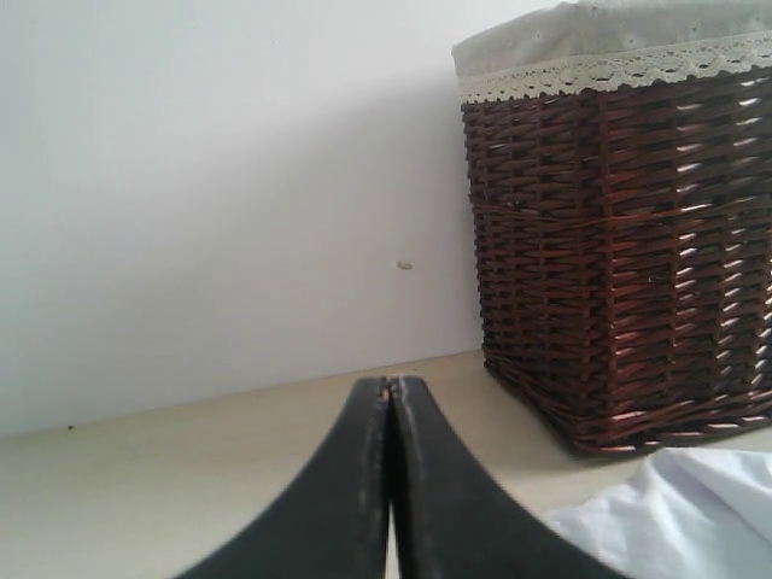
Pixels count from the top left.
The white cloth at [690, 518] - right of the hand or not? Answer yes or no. yes
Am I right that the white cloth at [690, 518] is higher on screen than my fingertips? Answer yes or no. no
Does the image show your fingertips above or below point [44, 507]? above
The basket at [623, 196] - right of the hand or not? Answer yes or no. yes
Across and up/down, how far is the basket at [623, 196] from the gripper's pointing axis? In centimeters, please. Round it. 17 cm to the right, 4 cm down
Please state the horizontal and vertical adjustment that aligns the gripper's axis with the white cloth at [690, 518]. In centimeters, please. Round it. 19 cm to the right, 21 cm down
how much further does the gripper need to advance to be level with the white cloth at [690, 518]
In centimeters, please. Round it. 20 cm
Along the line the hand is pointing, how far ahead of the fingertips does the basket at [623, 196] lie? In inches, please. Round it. 13 in
